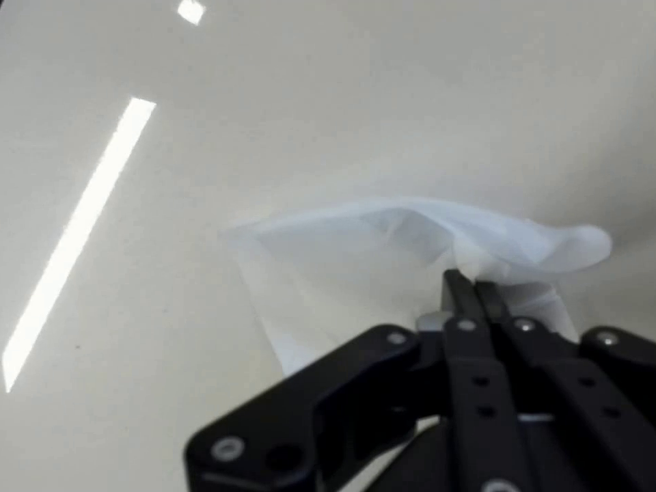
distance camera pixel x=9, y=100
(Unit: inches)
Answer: roughly 7.6 inches
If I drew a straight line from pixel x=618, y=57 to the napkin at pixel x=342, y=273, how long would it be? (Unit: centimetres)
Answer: roughly 11.4 centimetres
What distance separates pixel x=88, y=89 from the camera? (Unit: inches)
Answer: roughly 7.3 inches
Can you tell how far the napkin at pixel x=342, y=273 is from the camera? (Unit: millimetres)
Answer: roughly 177 millimetres
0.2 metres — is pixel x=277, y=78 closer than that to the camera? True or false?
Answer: true
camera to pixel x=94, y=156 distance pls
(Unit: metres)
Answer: roughly 0.189 metres
